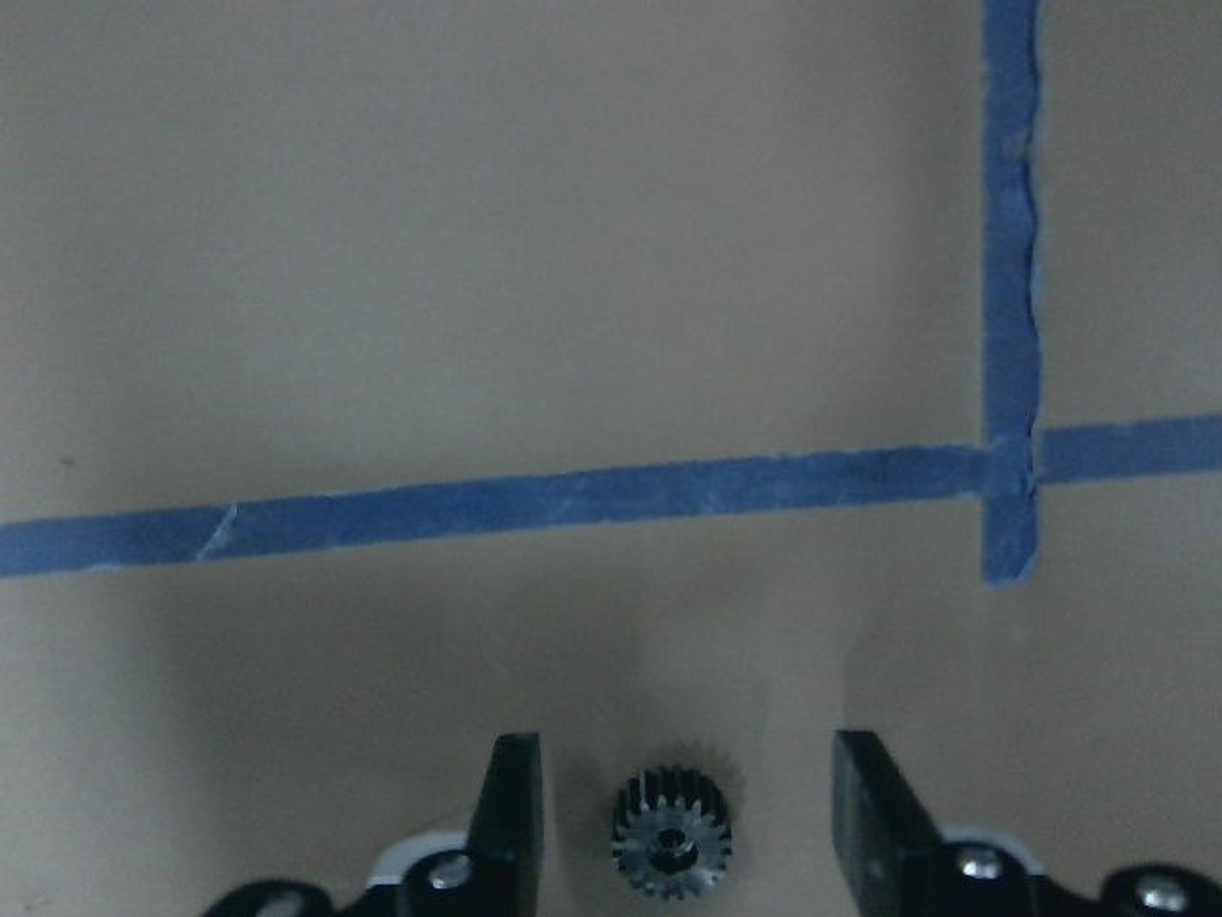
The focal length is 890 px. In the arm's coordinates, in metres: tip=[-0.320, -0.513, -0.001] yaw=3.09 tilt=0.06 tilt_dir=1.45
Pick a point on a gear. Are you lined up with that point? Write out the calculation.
Gear: pixel (673, 833)
Going straight down, the gripper lands at: (683, 764)
Error right in the image ~ -0.002 m
Error up in the image ~ -0.013 m
Image right, in the arm's axes = (cos(yaw), sin(yaw)) = (cos(3.09), sin(3.09)) = (-0.999, 0.052)
Image up, in the arm's axes = (-sin(yaw), cos(yaw)) = (-0.052, -0.999)
Move = error right * image right + error up * image up = -0.002 * (-0.999, 0.052) + (-0.013) * (-0.052, -0.999) = (0.003, 0.013) m
Goal = tip + move = (-0.320, -0.513) + (0.003, 0.013) = (-0.317, -0.500) m
Length of the move = sqrt(0.003**2 + 0.013**2) = 0.013 m
Lined up (within 0.02 m)? 0.013 < 0.02, so yes
